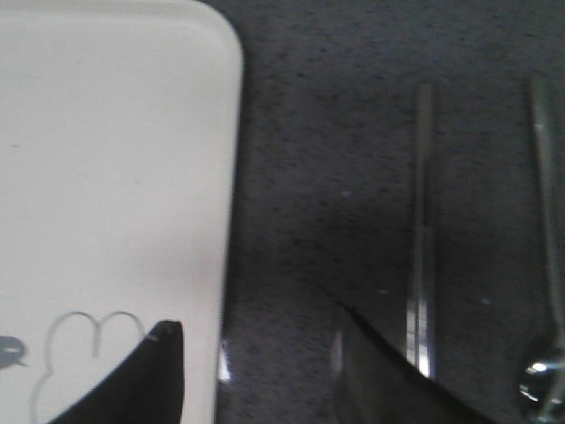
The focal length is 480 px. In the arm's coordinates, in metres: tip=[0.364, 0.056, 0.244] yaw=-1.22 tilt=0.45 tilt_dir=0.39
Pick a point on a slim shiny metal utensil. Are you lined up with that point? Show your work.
Slim shiny metal utensil: pixel (421, 303)
Where the gripper would land: (266, 307)
Error right in the picture ≈ 0.079 m
Error up in the picture ≈ 0.000 m
Picture right, in the arm's axes = (cos(yaw), sin(yaw)) = (cos(-1.22), sin(-1.22)) = (0.344, -0.939)
Picture up, in the arm's axes = (-sin(yaw), cos(yaw)) = (0.939, 0.344)
Move = error right × picture right + error up × picture up = 0.079 × (0.344, -0.939) + 0.000 × (0.939, 0.344) = (0.027, -0.074) m
New position = tip + move = (0.364, 0.056) + (0.027, -0.074) = (0.391, -0.018) m
Distance to move = √(0.027² + (-0.074)²) = 0.079 m
Lined up (within 0.02 m)? 0.079 ≥ 0.02, so no
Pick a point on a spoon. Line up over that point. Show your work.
Spoon: pixel (542, 381)
Where the gripper would land: (266, 307)
Error right in the picture ≈ 0.139 m
Error up in the picture ≈ -0.040 m
Picture right, in the arm's axes = (cos(yaw), sin(yaw)) = (cos(-1.22), sin(-1.22)) = (0.344, -0.939)
Picture up, in the arm's axes = (-sin(yaw), cos(yaw)) = (0.939, 0.344)
Move = error right × picture right + error up × picture up = 0.139 × (0.344, -0.939) + (-0.040) × (0.939, 0.344) = (0.010, -0.144) m
New position = tip + move = (0.364, 0.056) + (0.010, -0.144) = (0.374, -0.088) m
Distance to move = √(0.010² + (-0.144)²) = 0.144 m
Lined up to begin with (within 0.02 m)? 0.144 ≥ 0.02, so no
